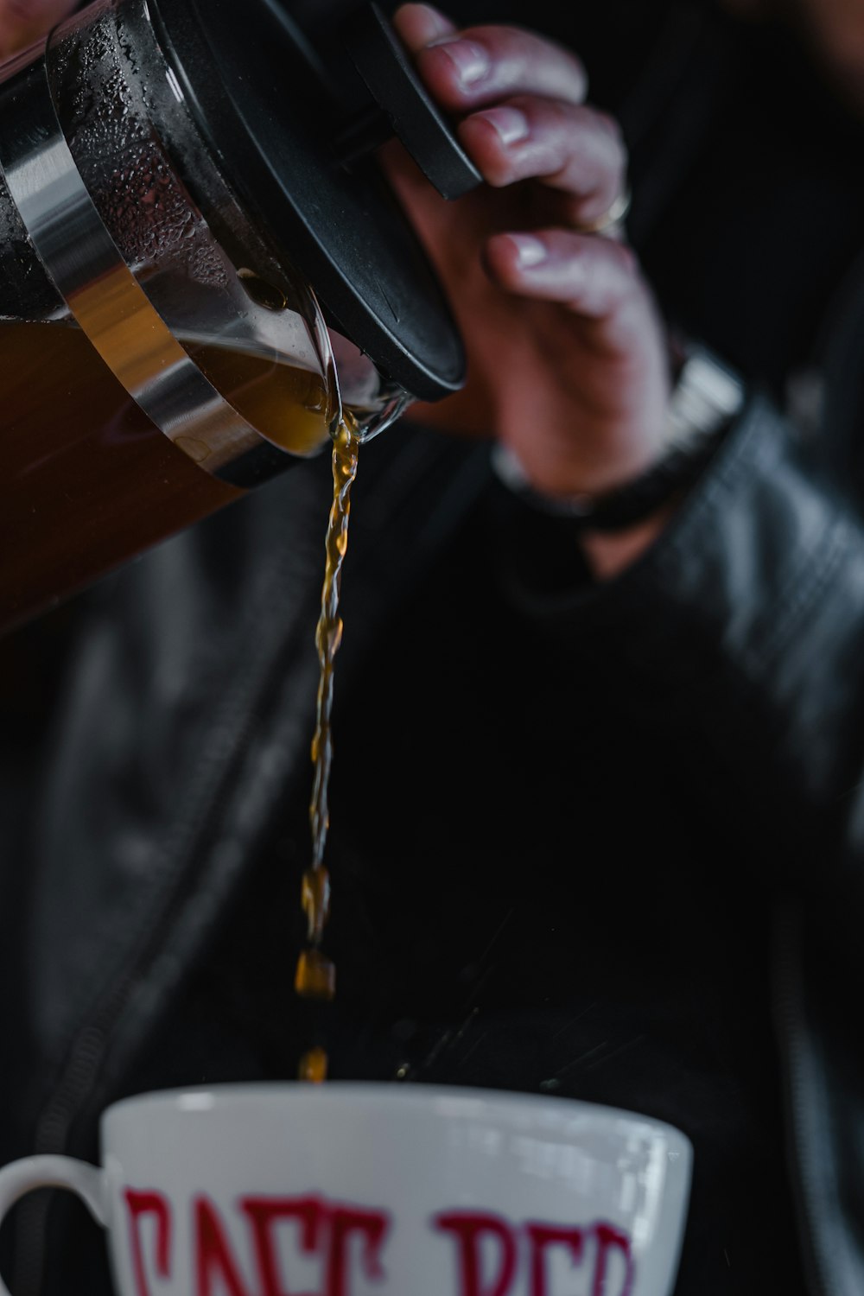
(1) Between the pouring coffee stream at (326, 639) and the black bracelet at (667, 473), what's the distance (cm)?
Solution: Best guess: 21.6 cm.
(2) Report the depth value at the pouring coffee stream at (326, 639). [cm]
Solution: I'd estimate 29.9 cm.
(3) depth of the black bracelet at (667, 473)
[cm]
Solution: Roughly 49.3 cm.
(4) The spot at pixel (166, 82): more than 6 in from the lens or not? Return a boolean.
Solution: true
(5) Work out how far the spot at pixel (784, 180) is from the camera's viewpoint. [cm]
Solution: 60.9 cm, roughly.
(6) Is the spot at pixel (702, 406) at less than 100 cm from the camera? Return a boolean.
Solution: true
